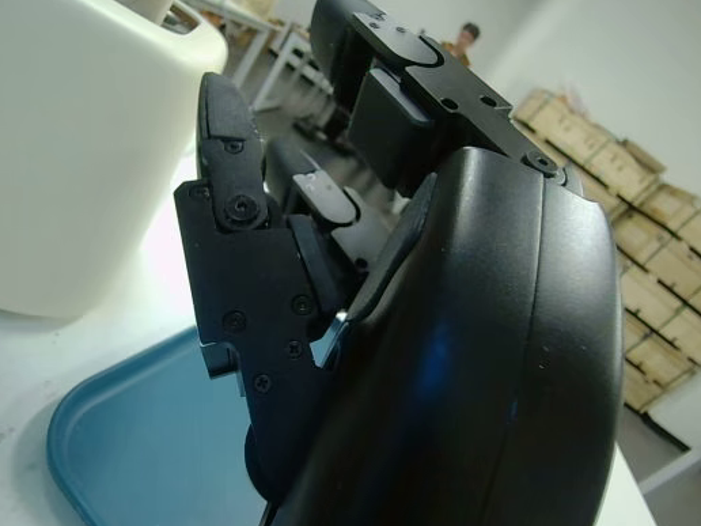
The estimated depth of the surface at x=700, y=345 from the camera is 3.0 metres.
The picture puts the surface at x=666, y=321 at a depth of 3.0 metres.
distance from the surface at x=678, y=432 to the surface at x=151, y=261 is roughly 4.1 metres
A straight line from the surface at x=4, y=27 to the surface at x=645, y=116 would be 3.8 metres long.
